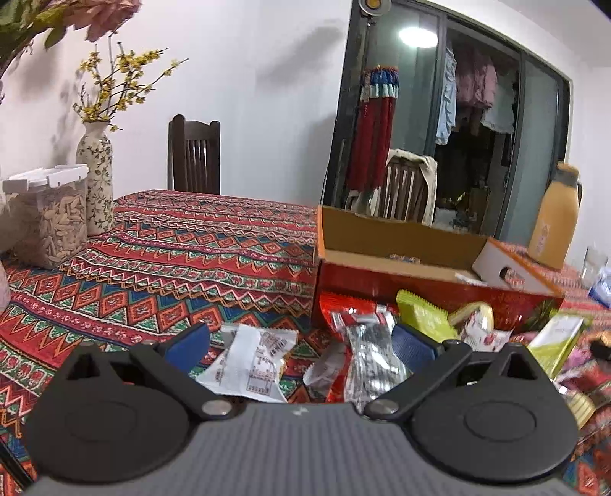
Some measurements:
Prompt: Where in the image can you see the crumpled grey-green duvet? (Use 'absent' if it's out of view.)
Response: absent

Prompt: Which is the closer of the two, the flower vase or the surface at (x=479, y=93)? Reply in plain English. (Use 'absent' if it's out of view.)
Response: Between the flower vase and the surface at (x=479, y=93), the lens is nearest to the flower vase.

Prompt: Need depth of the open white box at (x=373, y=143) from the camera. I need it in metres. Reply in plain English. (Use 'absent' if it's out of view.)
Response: absent

Prompt: distance from camera to the white snack packet at (x=252, y=366), in metres? Reply in plain English. (Use 'absent' if it's out of view.)
Response: From the lens, the white snack packet at (x=252, y=366) is about 0.18 m away.

Prompt: what depth is the surface at (x=177, y=323) at
I need it in metres. Reply in plain English.
Response: The surface at (x=177, y=323) lies at roughly 0.24 m from the camera.

Prompt: Please tell me the depth of the surface at (x=513, y=73) as seen from the camera. I need it in metres. Reply in plain English.
Response: From the look of it, the surface at (x=513, y=73) is 1.98 m from the camera.

